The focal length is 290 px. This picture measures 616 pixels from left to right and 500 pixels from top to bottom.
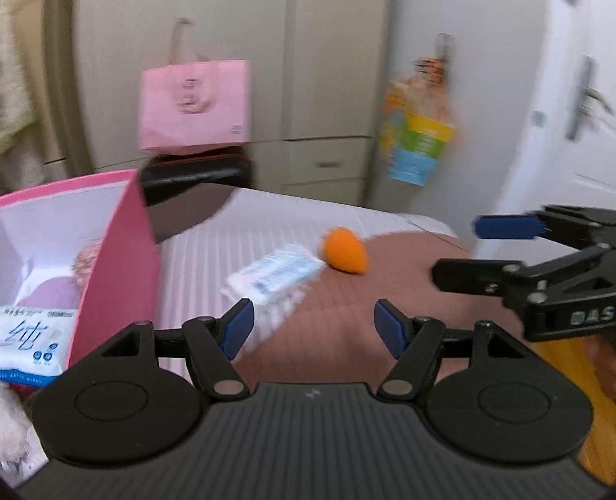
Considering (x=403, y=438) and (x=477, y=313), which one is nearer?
(x=403, y=438)

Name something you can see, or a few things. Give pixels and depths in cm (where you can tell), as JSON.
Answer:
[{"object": "blue-and-white pack", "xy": [29, 346]}, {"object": "sponge", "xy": [343, 250], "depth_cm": 27.5}]

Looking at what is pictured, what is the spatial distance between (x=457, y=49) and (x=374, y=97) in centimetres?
44.3

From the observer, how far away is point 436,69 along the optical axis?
59.1 cm

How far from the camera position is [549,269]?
9.0 centimetres

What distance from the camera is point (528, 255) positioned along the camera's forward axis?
0.649 meters

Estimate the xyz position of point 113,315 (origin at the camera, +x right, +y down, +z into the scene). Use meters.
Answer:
(-0.122, 0.048, 0.142)

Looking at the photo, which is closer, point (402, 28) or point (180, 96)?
point (180, 96)

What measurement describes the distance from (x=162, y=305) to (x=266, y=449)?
0.771 feet

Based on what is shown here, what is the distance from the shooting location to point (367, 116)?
1.011 meters

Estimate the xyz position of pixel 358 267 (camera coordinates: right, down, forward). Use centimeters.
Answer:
(4.7, 2.9, 27.8)

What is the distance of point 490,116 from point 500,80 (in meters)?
0.090

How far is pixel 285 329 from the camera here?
9.11 inches

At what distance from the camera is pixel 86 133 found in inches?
27.05

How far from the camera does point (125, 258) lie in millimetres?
179

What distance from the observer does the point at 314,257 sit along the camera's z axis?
274mm

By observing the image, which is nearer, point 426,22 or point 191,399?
point 191,399

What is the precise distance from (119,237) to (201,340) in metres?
0.137
